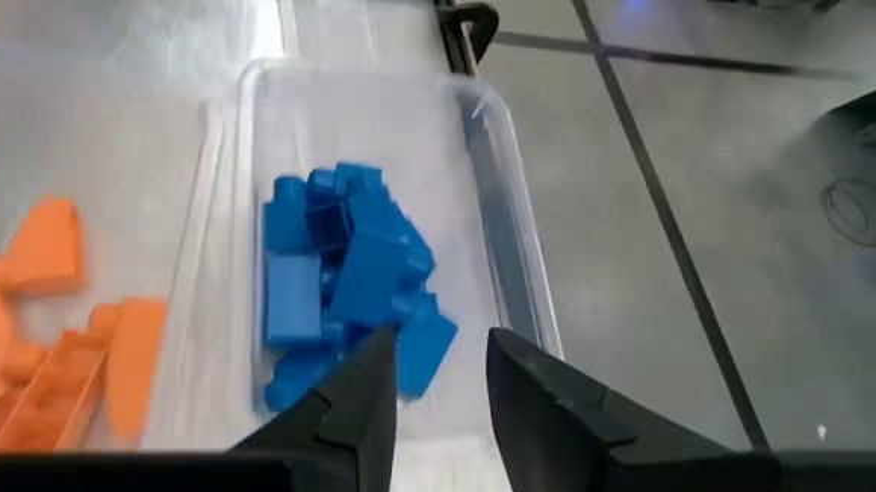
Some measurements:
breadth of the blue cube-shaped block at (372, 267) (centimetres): 4.1
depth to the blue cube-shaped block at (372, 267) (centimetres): 33.5
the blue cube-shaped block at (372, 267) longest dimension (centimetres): 6.3
